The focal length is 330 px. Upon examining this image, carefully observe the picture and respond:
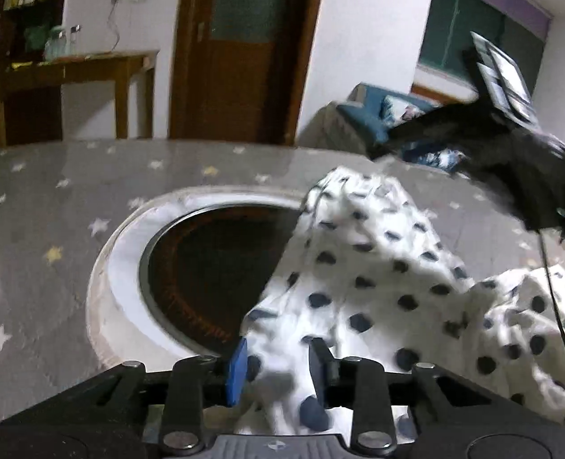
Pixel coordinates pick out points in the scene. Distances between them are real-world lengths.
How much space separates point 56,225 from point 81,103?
2.14m

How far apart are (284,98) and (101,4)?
148.4 cm

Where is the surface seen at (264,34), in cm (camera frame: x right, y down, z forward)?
(-11.9, -140.9, 209.6)

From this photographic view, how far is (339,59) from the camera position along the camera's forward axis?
2039mm

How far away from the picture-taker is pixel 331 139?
2.04m

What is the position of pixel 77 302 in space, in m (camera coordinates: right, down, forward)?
(-0.165, 0.055, 0.227)

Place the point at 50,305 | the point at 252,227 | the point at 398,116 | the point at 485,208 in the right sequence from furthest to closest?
the point at 398,116
the point at 485,208
the point at 252,227
the point at 50,305

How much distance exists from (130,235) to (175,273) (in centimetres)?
7.6

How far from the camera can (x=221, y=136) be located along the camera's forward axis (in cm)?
244.8

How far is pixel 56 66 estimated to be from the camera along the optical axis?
111.5 cm

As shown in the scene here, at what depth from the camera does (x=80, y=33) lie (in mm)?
1630

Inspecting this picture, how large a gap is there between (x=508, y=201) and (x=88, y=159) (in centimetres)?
56.3

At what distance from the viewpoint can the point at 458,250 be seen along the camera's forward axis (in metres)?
0.39

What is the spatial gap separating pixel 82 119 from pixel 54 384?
7.744ft

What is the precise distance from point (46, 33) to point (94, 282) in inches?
92.73

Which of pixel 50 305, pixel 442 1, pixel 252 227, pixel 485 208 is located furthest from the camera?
pixel 442 1

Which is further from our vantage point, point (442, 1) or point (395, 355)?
point (442, 1)

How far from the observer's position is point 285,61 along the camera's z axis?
2.22 meters

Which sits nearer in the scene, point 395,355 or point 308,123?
point 395,355

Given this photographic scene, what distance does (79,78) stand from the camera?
117.7 cm

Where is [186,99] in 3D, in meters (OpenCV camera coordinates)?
(-0.651, -0.906, 2.116)

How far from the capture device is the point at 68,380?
16.7 centimetres

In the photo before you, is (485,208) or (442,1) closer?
(485,208)
